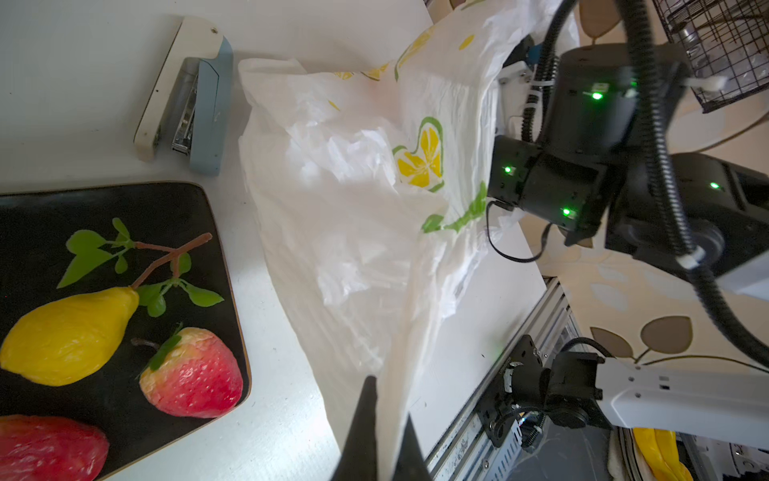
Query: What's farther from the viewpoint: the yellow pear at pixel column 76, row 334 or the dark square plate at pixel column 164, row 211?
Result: The dark square plate is the more distant one.
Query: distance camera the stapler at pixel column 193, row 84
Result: Around 10.5 inches.
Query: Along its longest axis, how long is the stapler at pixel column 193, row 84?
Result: I'd say 5.4 inches.
